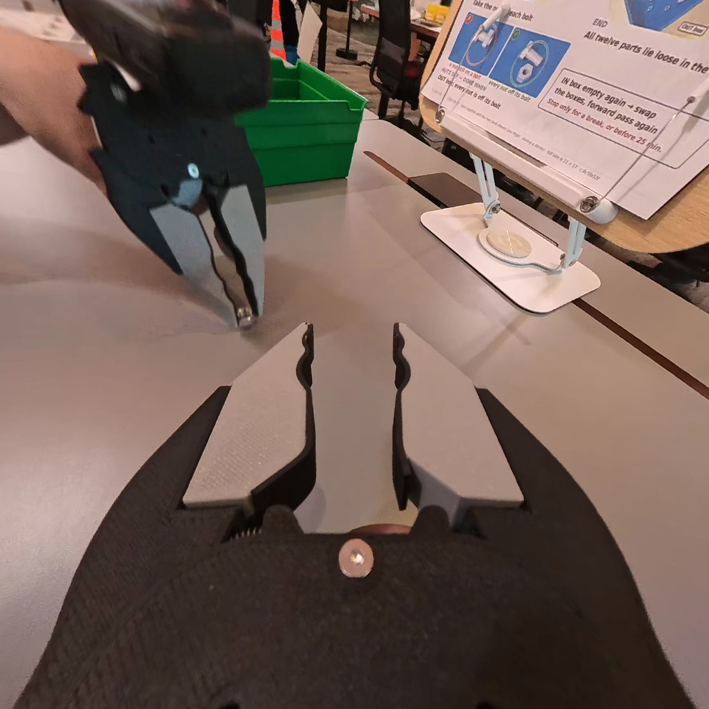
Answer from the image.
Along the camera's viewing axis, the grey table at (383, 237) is 15.6 inches out.
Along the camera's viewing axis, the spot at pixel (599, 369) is 12.0 inches out.
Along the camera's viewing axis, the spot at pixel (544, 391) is 10.9 inches out.
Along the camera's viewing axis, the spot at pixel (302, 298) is 12.0 inches out.
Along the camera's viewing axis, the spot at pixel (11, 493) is 6.7 inches out.
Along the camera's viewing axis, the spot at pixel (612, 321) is 14.1 inches out.
